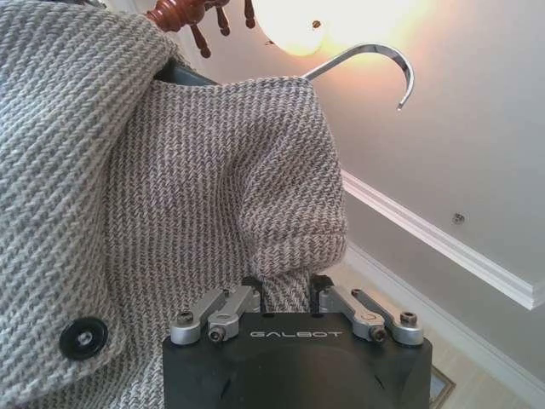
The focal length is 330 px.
Prompt: Would pixel 450,236 be farther from the viewpoint than pixel 427,54? True or false?
Response: true

Prompt: Which is nearer to us in this shot, pixel 459,253 or pixel 298,25?
Response: pixel 298,25

Prompt: Estimate the camera's range to pixel 518,267. Give it in meters. No need to be exact. Just the number.
Response: 2.4

Prompt: Which one is closer up, pixel 396,274 or pixel 432,151?
Response: pixel 432,151

